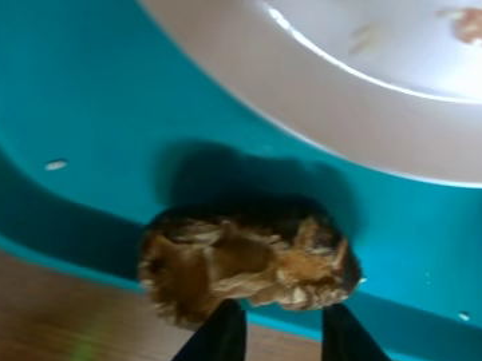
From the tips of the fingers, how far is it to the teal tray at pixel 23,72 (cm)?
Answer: That's about 8.8cm.
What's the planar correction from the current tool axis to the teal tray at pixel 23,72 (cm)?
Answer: Move 6.6cm to the left and 4.6cm up.
